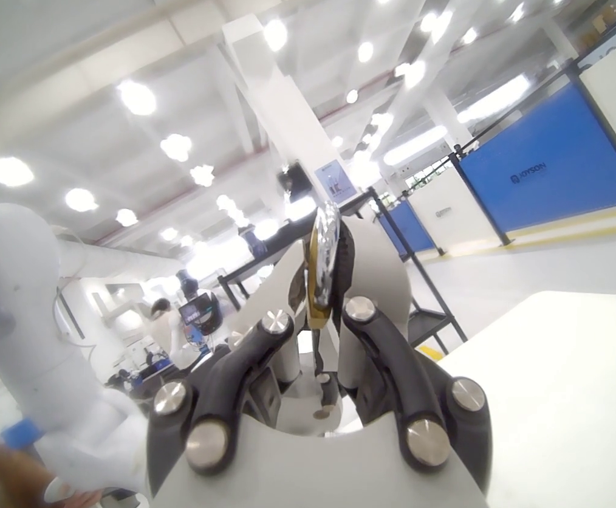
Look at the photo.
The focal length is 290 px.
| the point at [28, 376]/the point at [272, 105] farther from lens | point at [272, 105] |
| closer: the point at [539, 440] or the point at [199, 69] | point at [539, 440] |
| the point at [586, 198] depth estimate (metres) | 2.01 |
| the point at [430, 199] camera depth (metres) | 3.89 |
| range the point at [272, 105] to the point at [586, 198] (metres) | 3.15 |
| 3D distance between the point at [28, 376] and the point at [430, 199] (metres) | 4.17 |
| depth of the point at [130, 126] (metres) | 3.74 |
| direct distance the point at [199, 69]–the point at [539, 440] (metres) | 4.27 |
